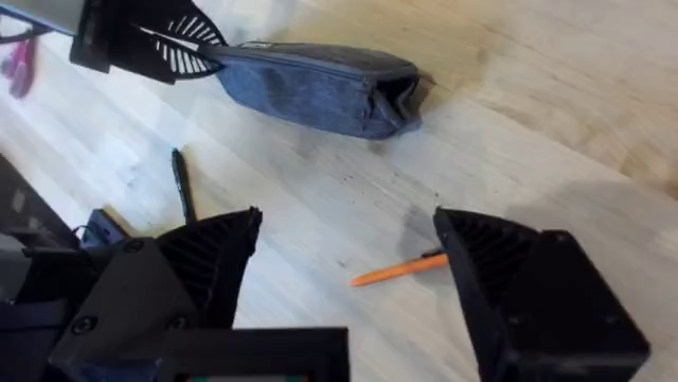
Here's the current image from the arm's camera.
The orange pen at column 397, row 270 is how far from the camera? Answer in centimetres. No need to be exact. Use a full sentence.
Relative to the camera, the orange pen at column 397, row 270 sits at a depth of 38 centimetres.
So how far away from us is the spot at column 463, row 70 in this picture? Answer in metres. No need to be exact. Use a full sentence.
The estimated depth of the spot at column 463, row 70 from the camera is 0.37 metres.
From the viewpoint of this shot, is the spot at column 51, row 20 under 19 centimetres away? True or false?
False.
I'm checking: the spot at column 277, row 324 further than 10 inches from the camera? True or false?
True.
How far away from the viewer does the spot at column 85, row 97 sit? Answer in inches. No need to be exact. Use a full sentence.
Measured from the camera, the spot at column 85, row 97 is 24 inches away.
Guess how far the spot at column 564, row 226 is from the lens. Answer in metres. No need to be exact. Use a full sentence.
Measured from the camera, the spot at column 564, row 226 is 0.33 metres away.
